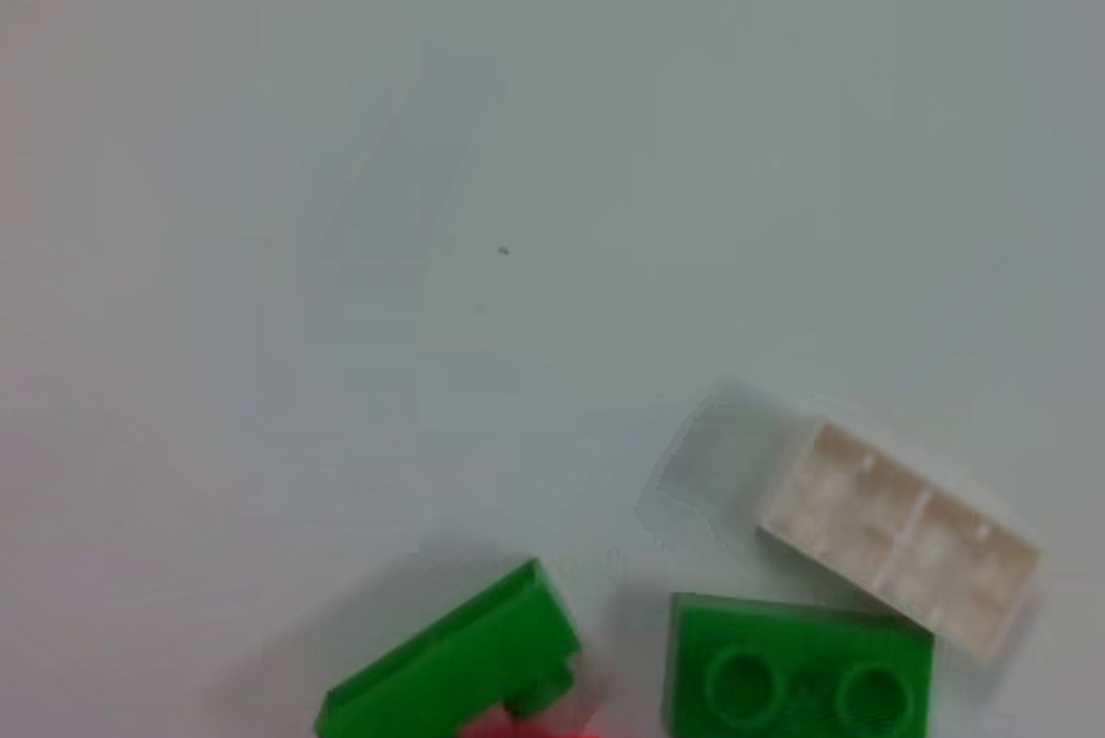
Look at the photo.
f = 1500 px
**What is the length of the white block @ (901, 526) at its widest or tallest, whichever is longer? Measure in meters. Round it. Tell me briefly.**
Roughly 0.03 metres.

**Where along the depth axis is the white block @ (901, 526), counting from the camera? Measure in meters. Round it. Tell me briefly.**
Roughly 0.18 metres.

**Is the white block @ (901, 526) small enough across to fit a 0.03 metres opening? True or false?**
True

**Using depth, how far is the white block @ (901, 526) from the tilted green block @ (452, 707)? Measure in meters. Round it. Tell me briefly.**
Close to 0.06 metres.

